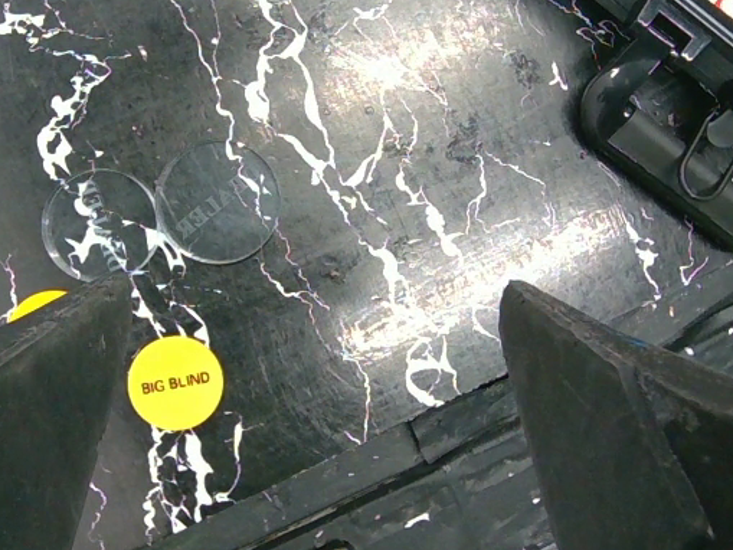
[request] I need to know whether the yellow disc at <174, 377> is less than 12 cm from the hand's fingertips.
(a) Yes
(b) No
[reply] b
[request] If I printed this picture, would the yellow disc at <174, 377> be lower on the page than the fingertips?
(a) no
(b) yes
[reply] b
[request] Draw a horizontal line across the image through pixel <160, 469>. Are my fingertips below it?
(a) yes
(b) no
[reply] b
